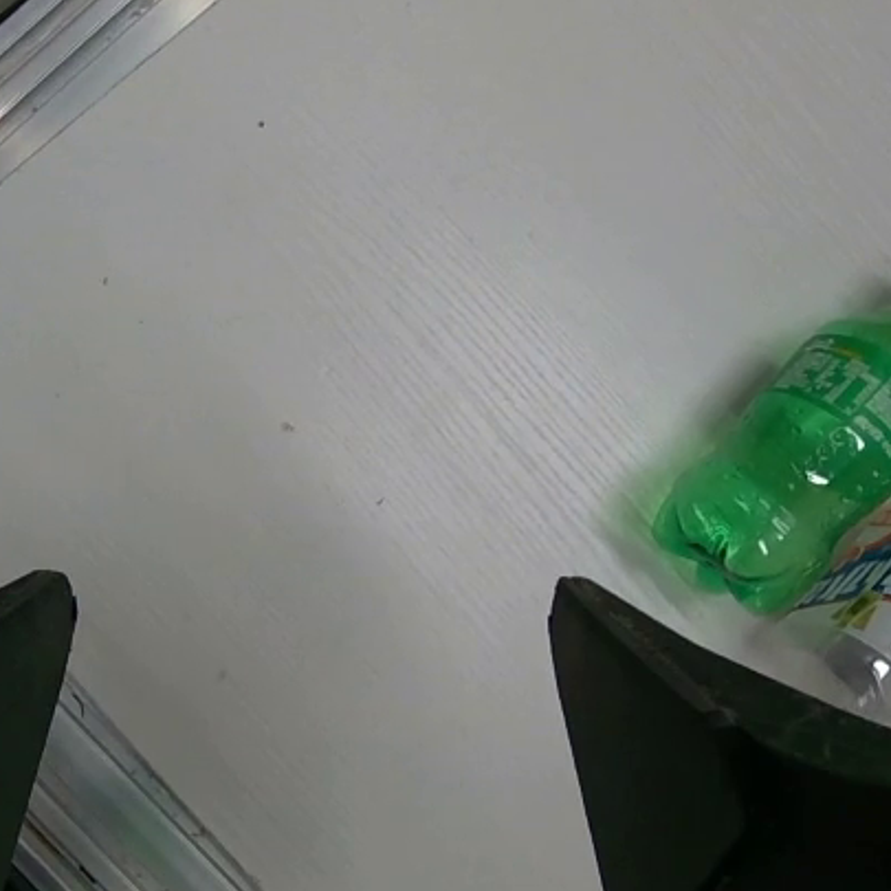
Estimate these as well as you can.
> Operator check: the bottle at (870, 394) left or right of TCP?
Right.
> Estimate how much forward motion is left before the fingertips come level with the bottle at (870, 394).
13.9 cm.
